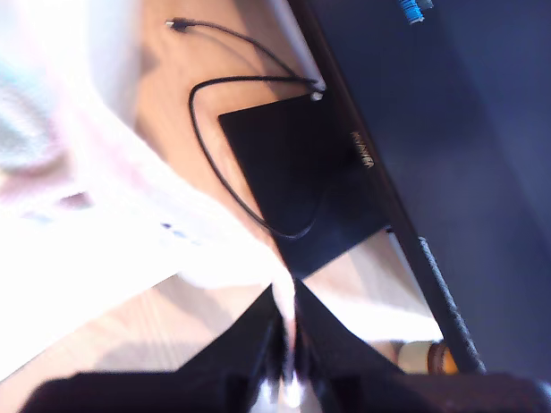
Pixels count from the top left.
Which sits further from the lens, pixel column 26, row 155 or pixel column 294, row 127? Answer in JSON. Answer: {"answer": "pixel column 294, row 127"}
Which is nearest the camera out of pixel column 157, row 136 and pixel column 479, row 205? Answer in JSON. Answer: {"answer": "pixel column 479, row 205"}
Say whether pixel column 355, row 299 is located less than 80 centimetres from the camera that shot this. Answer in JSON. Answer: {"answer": true}
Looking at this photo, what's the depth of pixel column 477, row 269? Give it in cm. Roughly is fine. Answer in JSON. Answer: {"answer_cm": 30}
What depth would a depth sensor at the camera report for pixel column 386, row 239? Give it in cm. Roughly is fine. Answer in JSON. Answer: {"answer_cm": 50}
